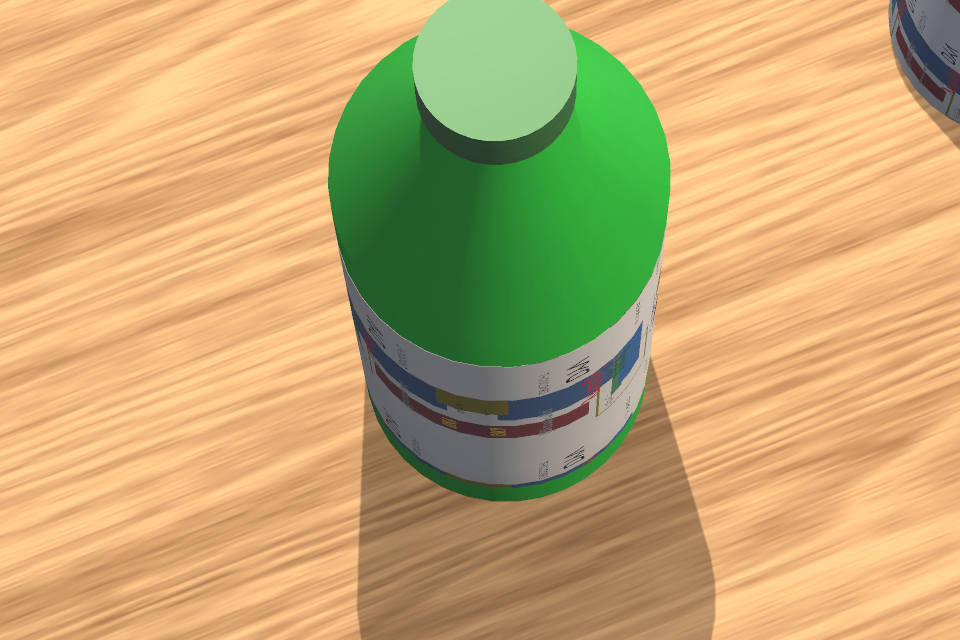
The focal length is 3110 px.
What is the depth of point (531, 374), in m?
0.641
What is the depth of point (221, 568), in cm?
74.8
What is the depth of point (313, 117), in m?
0.780
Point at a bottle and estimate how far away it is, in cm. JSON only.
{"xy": [502, 247], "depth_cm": 59.6}
